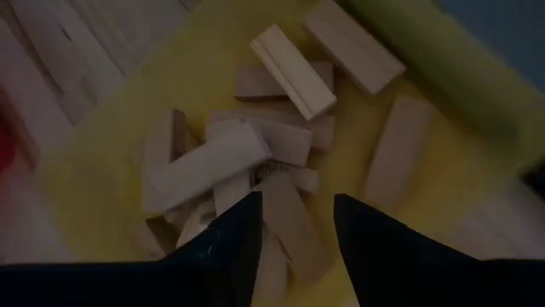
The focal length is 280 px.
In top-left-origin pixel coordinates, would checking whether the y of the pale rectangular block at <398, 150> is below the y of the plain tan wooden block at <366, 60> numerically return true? no
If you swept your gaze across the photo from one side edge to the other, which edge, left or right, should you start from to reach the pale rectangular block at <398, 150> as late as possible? left
